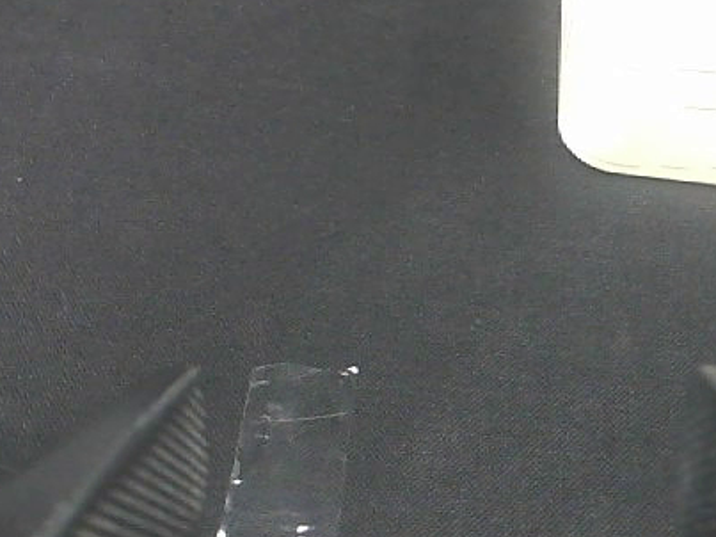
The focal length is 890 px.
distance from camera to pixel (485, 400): 38 centimetres
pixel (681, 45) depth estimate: 36 centimetres
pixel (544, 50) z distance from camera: 50 centimetres
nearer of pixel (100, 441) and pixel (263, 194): pixel (100, 441)
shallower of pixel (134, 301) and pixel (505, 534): pixel (505, 534)
